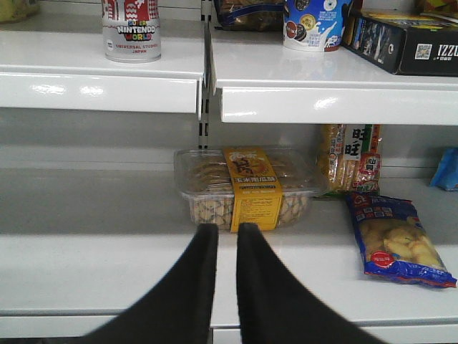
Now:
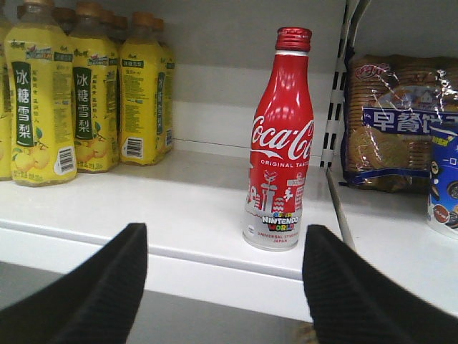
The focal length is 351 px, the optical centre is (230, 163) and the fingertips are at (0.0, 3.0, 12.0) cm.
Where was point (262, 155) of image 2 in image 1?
out of view
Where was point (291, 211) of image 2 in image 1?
[146, 19]
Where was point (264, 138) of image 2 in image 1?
out of view
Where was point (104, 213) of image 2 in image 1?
out of view
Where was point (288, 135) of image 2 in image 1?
out of view
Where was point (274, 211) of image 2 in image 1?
[127, 19]
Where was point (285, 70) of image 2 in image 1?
out of view
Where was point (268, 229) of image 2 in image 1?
[125, 40]
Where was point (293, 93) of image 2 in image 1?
out of view
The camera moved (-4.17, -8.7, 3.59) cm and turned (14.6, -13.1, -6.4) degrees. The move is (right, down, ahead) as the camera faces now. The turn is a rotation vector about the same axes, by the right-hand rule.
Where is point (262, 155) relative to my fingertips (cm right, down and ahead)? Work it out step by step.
Same point in image 1: out of view, so can't triangulate
Estimated depth ≈ 28.9 cm
Right of the camera = (x − centre x) × depth ÷ focal length = (262 − 230) × 28.9 ÷ 351 = 2.6 cm
Down from the camera = (y − centre y) × depth ÷ focal length = (155 − 163) × 28.9 ÷ 351 = -0.7 cm
Offset = (right, down, depth) − fingertips = (2.6, -0.7, 28.9) − (0.0, 3.0, 12.0) = (2.6, -3.7, 16.9) cm
Between the fingers? no
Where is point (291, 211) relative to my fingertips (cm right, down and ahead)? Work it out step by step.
Same point in image 1: (146, 19)
Lens distortion: small
Without the rotation = (146, 19) rotated by (-14.6, 13.1, 6.4) degrees = (241, 114)
Shift in y = 114 − 211 = -97 px
Pixels from centre = 114 − 163 = -49 px
Depth = (focal length × move down − pixels from centre × move ahead) ÷ shift = (351 × (-8.7) − (-49) × 3.59) ÷ (-97) = (-3053.7 − (-175.91)) ÷ (-97) = -2877.79 ÷ (-97) = 29.7 cm
Right of the camera = (x − centre x) × depth ÷ focal length = (291 − 230) × 29.7 ÷ 351 = 5.2 cm
Down from the camera = (y − centre y) × depth ÷ focal length = (211 − 163) × 29.7 ÷ 351 = 4.1 cm
Offset = (right, down, depth) − fingertips = (5.2, 4.1, 29.7) − (0.0, 3.0, 12.0) = (5.2, 1.1, 17.7) cm
Between the fingers? no
